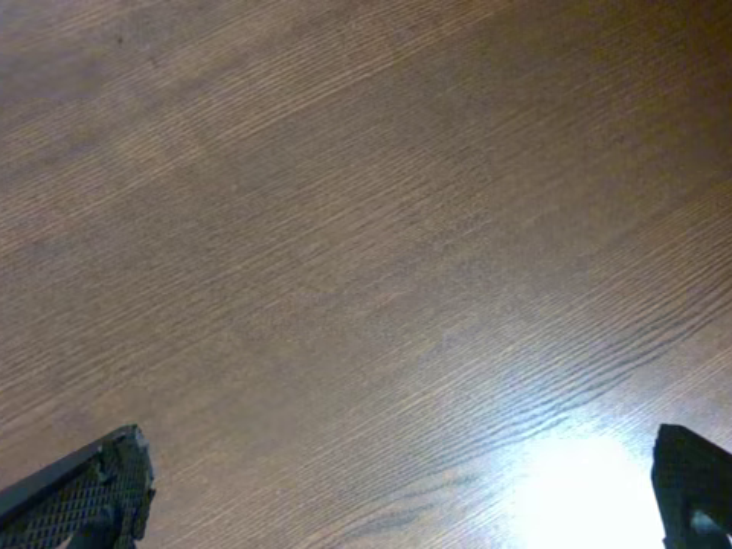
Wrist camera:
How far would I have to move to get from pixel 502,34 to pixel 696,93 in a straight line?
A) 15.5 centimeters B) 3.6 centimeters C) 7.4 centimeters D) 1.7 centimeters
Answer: A
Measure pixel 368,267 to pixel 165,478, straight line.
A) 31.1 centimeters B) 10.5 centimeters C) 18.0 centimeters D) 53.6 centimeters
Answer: C
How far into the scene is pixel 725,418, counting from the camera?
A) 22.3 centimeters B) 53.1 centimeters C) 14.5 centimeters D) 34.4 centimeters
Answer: D
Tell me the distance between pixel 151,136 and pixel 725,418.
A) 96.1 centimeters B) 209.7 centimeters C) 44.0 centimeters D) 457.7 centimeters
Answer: C
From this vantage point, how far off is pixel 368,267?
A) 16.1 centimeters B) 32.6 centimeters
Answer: B
